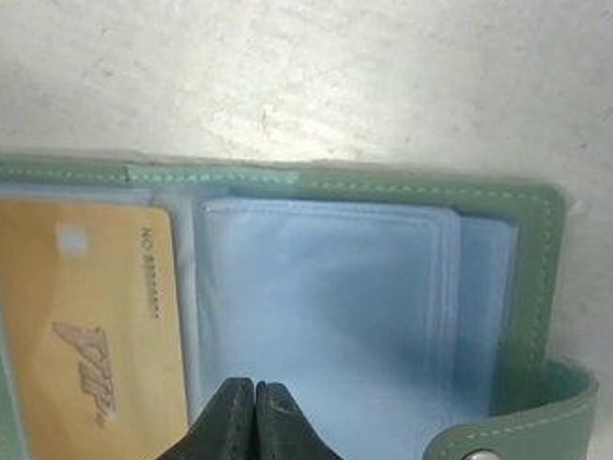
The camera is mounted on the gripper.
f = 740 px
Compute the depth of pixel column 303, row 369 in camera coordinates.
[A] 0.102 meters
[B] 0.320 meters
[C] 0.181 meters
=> C
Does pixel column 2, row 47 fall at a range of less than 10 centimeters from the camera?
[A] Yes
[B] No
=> B
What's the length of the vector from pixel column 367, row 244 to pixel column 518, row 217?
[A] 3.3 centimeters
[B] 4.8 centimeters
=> A
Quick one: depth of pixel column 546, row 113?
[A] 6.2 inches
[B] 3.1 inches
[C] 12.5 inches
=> A
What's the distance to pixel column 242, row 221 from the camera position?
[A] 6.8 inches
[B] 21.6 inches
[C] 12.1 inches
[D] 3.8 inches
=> A
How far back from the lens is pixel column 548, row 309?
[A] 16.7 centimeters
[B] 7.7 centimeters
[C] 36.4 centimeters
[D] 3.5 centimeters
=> A
